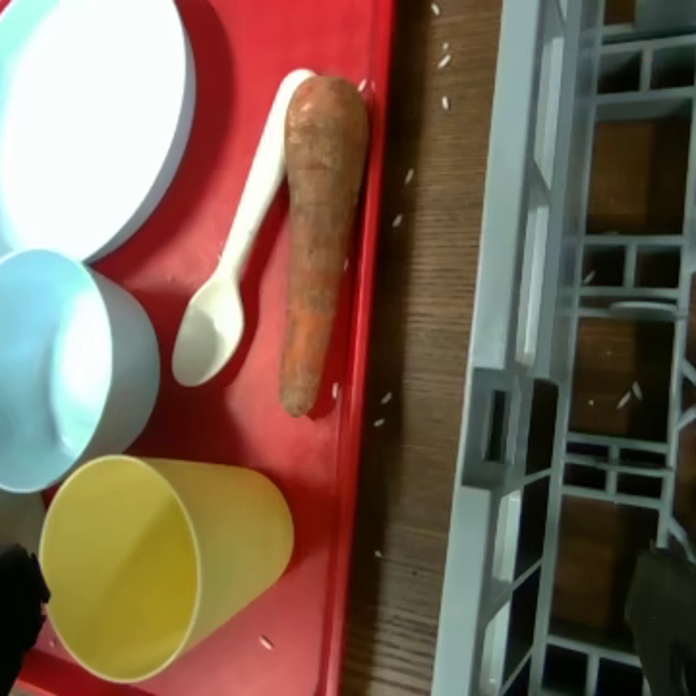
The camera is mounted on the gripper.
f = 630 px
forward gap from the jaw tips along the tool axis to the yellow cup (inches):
6
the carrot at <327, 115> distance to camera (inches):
10
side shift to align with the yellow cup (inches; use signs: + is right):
-3
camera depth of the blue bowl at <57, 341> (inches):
14
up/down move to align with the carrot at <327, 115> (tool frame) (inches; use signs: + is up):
2
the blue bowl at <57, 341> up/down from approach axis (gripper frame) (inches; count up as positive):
-3
